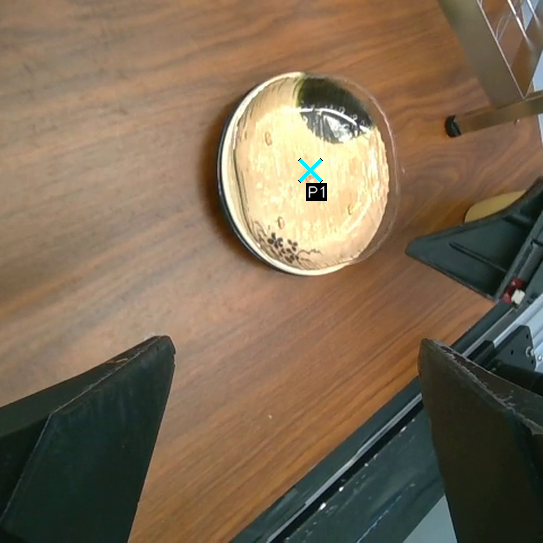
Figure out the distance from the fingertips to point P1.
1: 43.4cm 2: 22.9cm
2
